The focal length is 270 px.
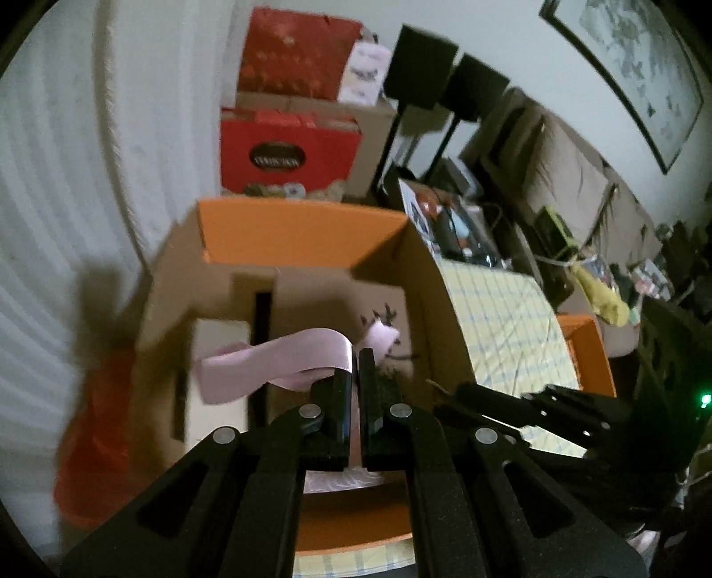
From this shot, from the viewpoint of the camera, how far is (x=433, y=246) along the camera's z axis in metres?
0.70

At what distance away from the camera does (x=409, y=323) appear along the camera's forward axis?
0.27 metres

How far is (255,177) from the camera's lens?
532mm

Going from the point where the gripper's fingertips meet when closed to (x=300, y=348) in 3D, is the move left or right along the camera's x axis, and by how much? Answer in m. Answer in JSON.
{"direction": "left", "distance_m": 0.024}

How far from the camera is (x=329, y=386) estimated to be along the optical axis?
9.9 cm

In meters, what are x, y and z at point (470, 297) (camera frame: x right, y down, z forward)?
(0.177, 0.016, 0.390)

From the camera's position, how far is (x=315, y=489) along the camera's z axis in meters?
0.16

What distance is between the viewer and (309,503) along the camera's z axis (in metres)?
0.19

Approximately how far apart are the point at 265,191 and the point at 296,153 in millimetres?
120

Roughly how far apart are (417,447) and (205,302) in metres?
0.28

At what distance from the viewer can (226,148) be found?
45.6 centimetres

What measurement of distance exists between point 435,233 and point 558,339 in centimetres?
45.0

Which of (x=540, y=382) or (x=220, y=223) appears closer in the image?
(x=220, y=223)

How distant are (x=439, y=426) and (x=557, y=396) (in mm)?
133

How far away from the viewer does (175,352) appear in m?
0.20

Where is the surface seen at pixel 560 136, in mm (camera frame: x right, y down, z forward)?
(773, -562, 691)

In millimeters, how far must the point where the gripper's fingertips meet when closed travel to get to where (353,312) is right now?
118

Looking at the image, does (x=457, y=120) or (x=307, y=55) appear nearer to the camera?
(x=307, y=55)

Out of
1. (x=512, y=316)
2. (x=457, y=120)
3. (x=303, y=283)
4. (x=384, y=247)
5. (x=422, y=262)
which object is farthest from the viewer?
(x=457, y=120)

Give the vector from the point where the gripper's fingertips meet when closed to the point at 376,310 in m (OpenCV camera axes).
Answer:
(0.022, -0.012, 0.128)

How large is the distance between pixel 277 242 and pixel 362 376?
23.2 cm

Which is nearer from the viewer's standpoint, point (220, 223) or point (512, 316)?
point (220, 223)

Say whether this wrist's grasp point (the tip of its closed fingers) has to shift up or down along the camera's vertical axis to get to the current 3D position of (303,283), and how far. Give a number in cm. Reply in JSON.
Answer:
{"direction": "up", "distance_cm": 3.7}

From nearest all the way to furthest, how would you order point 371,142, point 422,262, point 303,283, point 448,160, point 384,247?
1. point 303,283
2. point 422,262
3. point 384,247
4. point 371,142
5. point 448,160

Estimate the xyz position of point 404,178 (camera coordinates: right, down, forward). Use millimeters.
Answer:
(186, -394, 941)

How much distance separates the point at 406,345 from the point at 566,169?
41.29 inches

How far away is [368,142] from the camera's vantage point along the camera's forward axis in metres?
0.60
